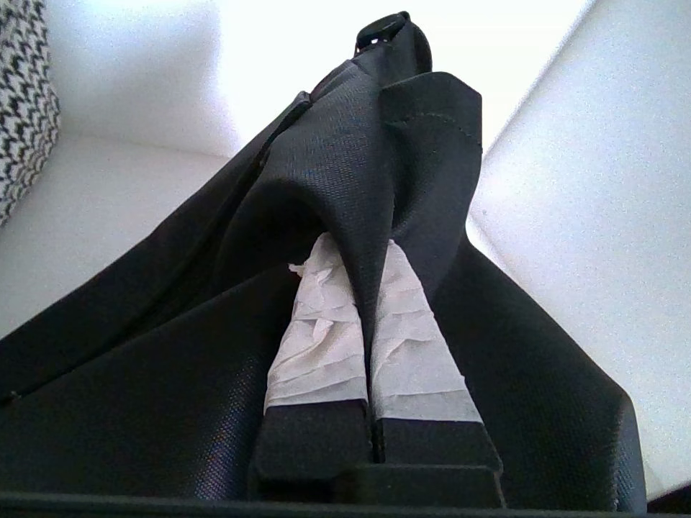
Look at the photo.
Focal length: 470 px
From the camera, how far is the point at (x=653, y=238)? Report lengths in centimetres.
53.1 cm or so.
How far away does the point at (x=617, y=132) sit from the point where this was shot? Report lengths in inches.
That's 21.8 in.
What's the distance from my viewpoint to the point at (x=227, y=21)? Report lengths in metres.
The point at (x=227, y=21) sits about 0.512 m away.
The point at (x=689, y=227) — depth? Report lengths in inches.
I'd estimate 19.8 in.
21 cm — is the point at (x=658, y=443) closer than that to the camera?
nope
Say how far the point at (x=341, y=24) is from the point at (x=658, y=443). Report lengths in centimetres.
Roughly 58.4 cm.
